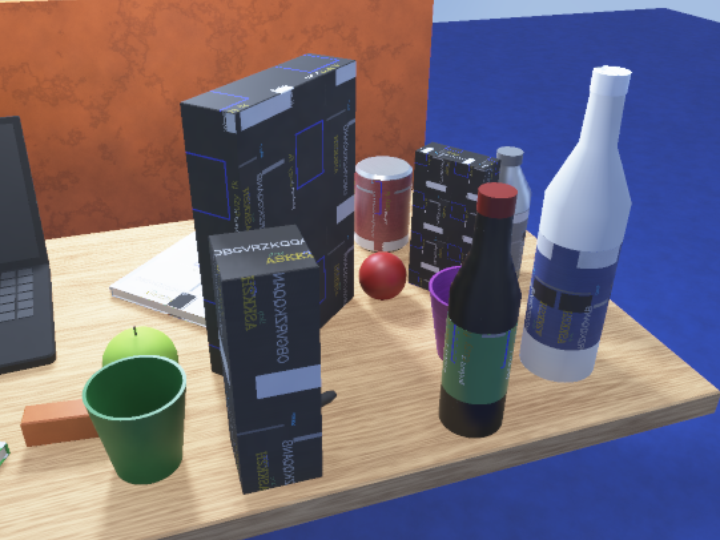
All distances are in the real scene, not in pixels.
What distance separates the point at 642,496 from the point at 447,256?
35.67 inches

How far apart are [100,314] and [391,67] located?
0.67 meters

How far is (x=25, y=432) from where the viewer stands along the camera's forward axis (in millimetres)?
612

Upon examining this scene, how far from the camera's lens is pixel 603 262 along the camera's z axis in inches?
25.27

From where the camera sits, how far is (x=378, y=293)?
80.9 centimetres

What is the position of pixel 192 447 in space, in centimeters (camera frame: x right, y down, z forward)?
(-14.9, 15.8, 62.5)

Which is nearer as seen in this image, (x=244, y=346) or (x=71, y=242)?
(x=244, y=346)

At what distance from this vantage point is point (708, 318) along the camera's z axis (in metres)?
1.99

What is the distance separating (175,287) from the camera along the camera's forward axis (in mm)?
827

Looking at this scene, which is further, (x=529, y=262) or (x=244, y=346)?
(x=529, y=262)

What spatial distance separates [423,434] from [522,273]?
325 millimetres

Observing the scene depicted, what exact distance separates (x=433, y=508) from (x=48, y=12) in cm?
109.6

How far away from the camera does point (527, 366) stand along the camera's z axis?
726 millimetres

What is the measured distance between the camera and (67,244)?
0.94 meters

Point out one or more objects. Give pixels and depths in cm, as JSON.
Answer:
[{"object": "can", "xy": [382, 204], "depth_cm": 89.4}, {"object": "box", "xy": [277, 169], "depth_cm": 62.5}, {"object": "block", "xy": [56, 423], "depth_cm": 61.4}]

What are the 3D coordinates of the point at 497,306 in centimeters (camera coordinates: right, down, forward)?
(11.0, 2.9, 57.0)

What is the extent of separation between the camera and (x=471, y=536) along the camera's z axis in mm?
1339

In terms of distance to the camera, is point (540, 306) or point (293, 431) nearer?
point (293, 431)
